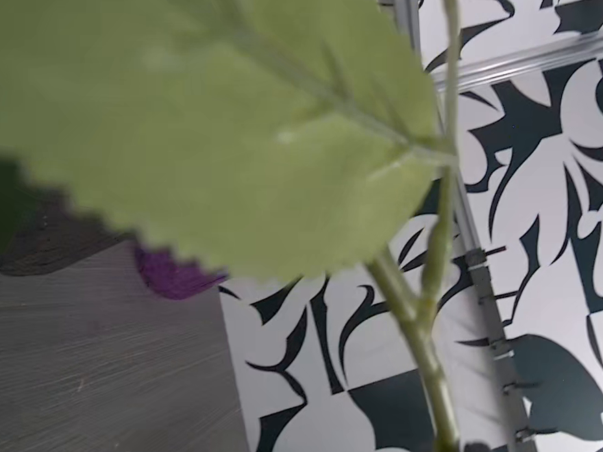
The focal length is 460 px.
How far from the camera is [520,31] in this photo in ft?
2.427

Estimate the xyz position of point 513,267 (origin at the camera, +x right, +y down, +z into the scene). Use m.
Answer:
(0.399, 0.075, 0.802)

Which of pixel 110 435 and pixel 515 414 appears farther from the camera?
pixel 515 414

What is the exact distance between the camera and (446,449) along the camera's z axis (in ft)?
0.276

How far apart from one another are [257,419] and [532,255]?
578mm

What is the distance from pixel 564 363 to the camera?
2.489 feet

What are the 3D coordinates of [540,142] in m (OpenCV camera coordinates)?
(0.467, -0.156, 0.811)

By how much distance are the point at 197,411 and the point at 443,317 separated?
41.7 centimetres

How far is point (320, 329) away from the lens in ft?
2.907

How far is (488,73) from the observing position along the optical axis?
0.836m

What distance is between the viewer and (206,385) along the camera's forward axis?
74.6cm

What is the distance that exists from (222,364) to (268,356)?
114mm

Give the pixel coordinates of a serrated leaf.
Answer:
(130, 64)

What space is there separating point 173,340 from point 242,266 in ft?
2.172

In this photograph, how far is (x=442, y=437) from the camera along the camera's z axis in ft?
0.283

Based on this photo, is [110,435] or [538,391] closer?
[110,435]

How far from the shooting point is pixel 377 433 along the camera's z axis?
0.837 meters
